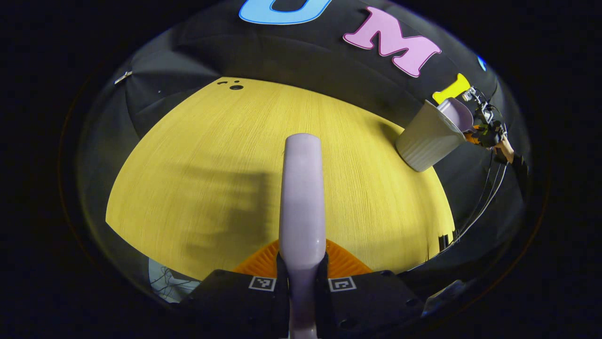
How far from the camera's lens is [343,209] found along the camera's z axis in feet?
0.869

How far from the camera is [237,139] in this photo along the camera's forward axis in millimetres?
296

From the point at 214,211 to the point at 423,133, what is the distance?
0.576 meters

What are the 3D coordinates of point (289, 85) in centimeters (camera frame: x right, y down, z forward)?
(-4.8, -41.9, 54.2)

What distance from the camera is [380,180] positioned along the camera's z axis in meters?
0.343

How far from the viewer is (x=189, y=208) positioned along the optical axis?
18.5 cm

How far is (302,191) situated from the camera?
116 mm

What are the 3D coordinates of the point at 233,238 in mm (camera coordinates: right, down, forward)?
(-97, 108, 183)

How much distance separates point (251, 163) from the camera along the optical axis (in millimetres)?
270

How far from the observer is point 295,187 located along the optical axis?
4.62 inches

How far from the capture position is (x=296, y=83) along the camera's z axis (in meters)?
0.526

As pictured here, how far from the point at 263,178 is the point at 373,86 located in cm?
59.7

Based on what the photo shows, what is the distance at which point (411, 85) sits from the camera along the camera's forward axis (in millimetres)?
404

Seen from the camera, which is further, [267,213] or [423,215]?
[423,215]

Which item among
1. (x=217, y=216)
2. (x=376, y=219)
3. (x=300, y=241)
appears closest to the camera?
(x=300, y=241)

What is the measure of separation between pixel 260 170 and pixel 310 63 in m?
0.500

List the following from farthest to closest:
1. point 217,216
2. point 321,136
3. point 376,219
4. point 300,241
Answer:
1. point 321,136
2. point 376,219
3. point 217,216
4. point 300,241

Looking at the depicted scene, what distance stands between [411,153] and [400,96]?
12.96 inches

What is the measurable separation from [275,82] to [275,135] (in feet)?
1.300

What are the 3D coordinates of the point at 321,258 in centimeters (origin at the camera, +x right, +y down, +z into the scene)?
(1.5, 7.3, 9.5)

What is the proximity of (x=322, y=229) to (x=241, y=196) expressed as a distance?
164mm

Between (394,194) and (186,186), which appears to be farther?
(394,194)
